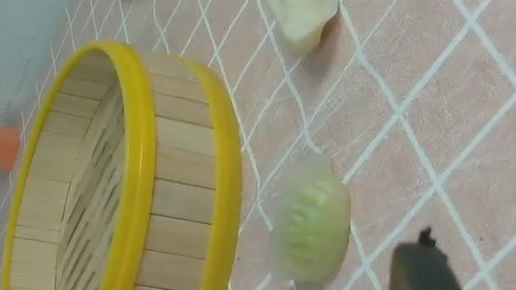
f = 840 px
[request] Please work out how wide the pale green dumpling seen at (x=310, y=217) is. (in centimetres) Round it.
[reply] 3 centimetres
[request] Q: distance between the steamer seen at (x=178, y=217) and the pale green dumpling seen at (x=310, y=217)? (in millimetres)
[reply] 94 millimetres
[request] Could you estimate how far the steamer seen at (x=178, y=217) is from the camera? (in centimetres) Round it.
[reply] 43 centimetres
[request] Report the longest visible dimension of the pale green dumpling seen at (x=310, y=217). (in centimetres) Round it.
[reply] 6 centimetres
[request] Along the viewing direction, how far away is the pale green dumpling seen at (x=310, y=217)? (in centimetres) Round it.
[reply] 36 centimetres
